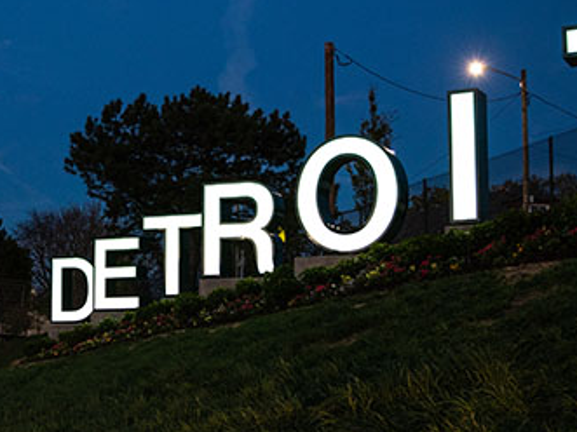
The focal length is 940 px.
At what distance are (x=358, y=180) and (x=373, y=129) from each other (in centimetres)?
274

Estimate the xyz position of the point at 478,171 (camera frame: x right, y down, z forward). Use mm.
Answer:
(4244, -985, 22098)

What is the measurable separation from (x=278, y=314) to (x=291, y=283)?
2.80 m

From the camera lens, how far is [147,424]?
11.2m

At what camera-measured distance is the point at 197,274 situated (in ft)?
145

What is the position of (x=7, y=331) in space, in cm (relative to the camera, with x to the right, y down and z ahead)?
(-1715, 710, 5563)

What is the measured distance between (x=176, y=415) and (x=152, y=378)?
3350 millimetres

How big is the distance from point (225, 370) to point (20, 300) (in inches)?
1941

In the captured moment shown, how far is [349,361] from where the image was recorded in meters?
10.3

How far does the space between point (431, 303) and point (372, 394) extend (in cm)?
444

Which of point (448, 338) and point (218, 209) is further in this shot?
point (218, 209)

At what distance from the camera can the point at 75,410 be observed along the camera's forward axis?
14.9 metres

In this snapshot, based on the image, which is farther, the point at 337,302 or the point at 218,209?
the point at 218,209

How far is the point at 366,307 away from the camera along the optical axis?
14515 millimetres

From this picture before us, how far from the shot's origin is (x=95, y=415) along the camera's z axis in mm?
13595

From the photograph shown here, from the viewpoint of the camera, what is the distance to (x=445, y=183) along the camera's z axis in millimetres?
28924

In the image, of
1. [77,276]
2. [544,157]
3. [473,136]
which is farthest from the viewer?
[77,276]

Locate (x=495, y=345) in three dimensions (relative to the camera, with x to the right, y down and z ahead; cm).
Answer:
(191, 122, 902)

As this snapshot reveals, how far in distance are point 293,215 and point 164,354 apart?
13.2 m

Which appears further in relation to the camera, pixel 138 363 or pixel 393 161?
pixel 393 161

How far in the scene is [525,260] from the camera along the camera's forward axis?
15.2 m

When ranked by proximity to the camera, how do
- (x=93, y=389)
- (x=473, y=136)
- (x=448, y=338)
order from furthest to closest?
1. (x=473, y=136)
2. (x=93, y=389)
3. (x=448, y=338)

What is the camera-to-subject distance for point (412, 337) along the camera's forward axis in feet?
35.0
